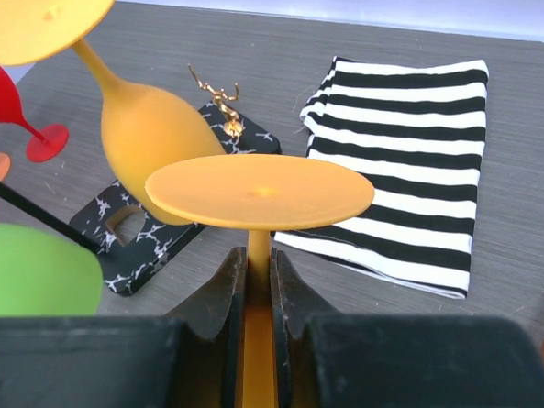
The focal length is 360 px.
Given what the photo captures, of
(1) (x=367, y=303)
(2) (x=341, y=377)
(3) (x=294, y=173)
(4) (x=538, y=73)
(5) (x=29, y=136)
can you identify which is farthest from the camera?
(5) (x=29, y=136)

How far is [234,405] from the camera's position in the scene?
7.0cm

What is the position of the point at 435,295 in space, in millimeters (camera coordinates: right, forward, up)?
(154, 340, -87)

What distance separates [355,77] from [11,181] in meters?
0.53

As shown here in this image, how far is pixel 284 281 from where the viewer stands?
106 mm

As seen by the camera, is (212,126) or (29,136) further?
(29,136)

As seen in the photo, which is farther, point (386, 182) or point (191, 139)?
point (386, 182)

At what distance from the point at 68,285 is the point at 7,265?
0.04 meters

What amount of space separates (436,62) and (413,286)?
1.010ft

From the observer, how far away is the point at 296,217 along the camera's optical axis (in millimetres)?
99

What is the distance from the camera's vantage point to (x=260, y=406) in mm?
116

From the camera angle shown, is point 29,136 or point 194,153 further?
point 29,136

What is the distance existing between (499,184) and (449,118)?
0.10 meters

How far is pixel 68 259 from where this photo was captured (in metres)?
0.23

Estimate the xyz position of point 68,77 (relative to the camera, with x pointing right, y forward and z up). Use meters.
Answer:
(-0.366, 0.640, 0.227)

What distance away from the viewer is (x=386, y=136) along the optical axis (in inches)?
16.96

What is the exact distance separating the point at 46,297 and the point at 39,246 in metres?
0.03

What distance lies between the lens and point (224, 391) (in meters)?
0.06

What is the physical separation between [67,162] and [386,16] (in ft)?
1.72

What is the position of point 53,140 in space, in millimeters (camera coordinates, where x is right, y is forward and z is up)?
(-344, 558, 100)

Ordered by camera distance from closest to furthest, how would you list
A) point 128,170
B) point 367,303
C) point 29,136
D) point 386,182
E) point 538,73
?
point 128,170 → point 367,303 → point 386,182 → point 538,73 → point 29,136

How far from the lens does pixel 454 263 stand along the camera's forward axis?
13.37 inches

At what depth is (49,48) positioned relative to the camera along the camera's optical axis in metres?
0.15
